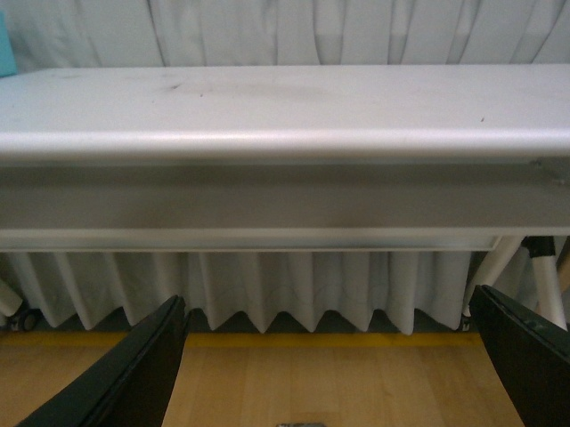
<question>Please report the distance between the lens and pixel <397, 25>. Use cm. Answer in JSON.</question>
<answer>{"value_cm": 60.5}</answer>
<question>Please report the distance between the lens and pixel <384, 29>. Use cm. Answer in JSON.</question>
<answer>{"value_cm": 61.4}</answer>
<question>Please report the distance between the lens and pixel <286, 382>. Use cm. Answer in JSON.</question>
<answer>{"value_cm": 83.9}</answer>
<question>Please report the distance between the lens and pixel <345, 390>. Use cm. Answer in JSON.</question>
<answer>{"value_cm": 82.8}</answer>
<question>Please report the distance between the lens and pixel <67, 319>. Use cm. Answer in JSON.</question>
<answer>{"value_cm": 97.0}</answer>
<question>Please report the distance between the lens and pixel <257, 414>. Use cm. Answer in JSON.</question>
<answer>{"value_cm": 79.0}</answer>
